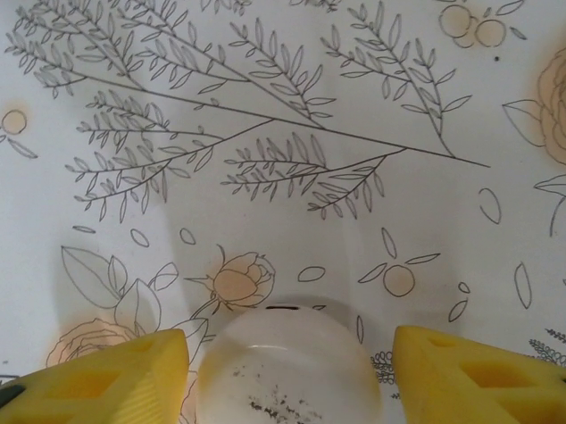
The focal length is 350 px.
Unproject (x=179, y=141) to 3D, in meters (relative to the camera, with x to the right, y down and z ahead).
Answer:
(-0.032, -0.022, 0.109)

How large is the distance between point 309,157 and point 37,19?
10.0cm

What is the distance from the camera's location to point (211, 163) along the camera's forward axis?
10.8 centimetres

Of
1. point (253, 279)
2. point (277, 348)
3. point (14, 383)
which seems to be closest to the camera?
point (14, 383)

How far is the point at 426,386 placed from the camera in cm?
7.4

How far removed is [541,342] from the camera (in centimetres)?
9.8

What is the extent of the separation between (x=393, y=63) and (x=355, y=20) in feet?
0.06

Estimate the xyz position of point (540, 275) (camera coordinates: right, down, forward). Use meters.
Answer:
(0.074, 0.018, 0.098)

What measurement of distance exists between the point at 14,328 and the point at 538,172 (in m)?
0.17

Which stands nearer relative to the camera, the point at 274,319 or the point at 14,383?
the point at 14,383

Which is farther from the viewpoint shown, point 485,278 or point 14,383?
point 485,278

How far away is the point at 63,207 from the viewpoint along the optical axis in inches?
4.43

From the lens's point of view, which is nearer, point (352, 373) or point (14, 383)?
point (14, 383)

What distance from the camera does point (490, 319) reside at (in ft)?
0.33

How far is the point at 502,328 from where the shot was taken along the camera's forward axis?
99 millimetres

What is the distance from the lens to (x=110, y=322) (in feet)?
0.36

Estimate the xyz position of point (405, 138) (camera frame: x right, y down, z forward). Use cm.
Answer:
(3.6, -2.1, 10.2)

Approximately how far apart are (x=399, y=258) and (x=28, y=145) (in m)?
0.12

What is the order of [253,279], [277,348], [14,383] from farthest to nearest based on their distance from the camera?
[253,279] → [277,348] → [14,383]

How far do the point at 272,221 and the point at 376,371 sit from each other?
54mm

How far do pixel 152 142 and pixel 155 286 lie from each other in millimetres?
45

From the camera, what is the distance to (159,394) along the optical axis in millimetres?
76

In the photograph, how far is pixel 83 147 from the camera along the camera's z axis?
0.367ft
